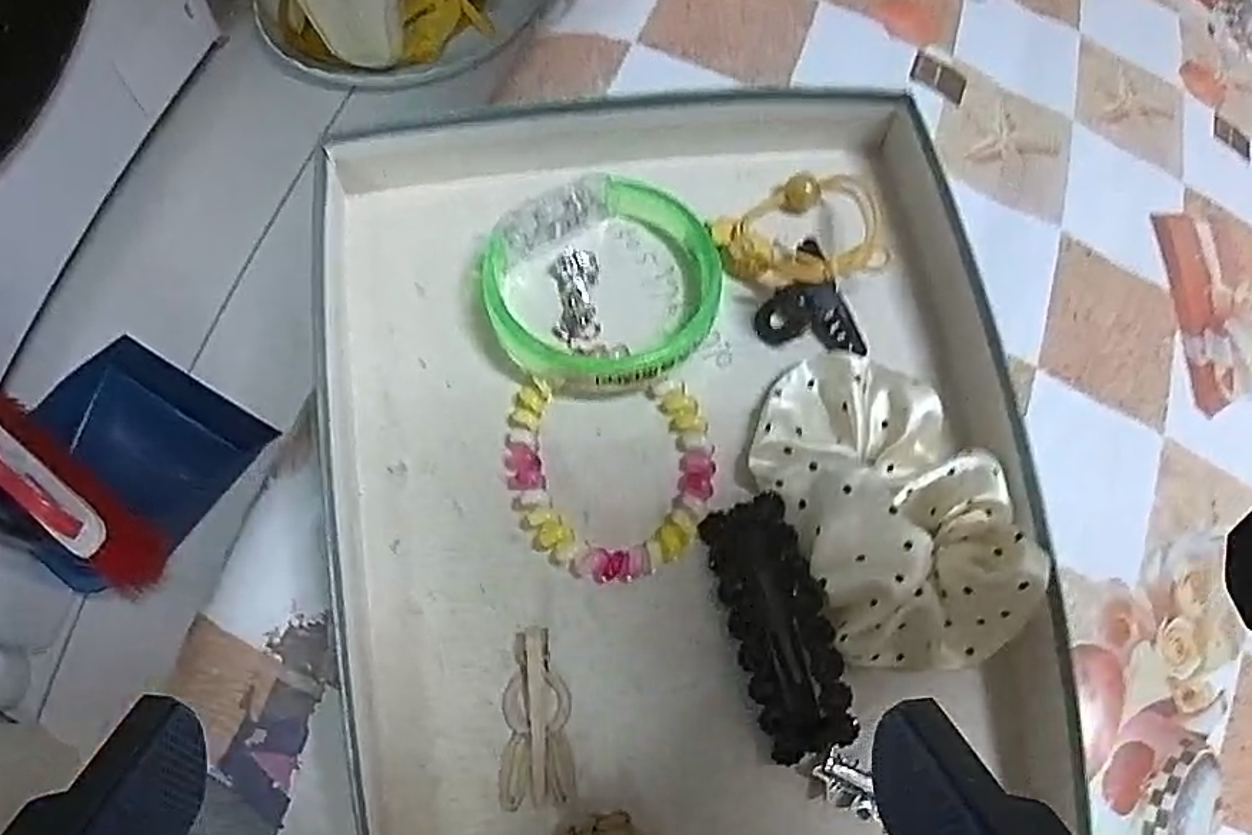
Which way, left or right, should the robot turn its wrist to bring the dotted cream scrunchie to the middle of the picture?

right

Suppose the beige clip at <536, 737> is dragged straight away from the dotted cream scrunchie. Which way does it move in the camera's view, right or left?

left

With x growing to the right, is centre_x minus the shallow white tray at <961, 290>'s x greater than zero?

no

